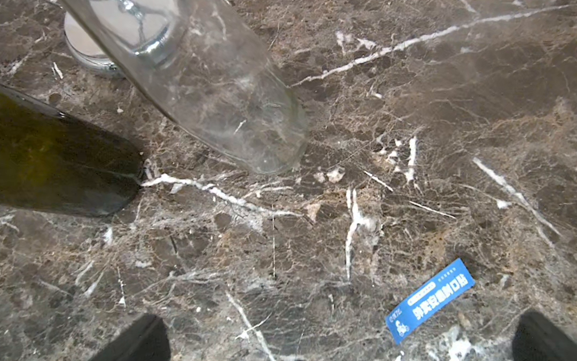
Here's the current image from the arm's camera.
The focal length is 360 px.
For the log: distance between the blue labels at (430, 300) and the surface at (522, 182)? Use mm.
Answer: Around 119mm.
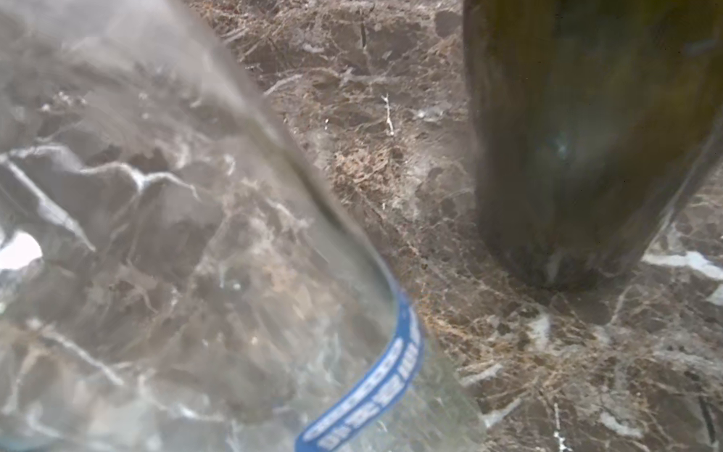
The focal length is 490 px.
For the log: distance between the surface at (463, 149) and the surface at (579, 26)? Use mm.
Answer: Around 168mm.
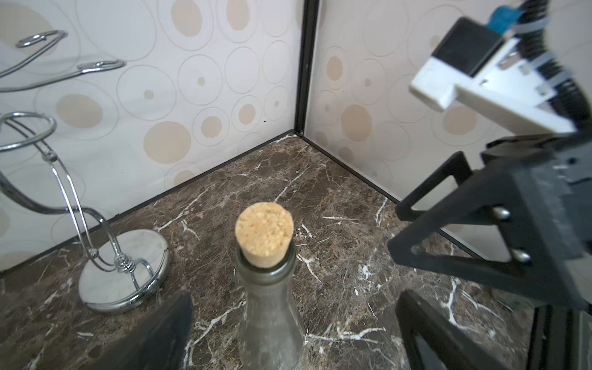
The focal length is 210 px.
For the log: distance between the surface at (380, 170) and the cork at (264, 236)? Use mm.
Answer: Around 615mm.
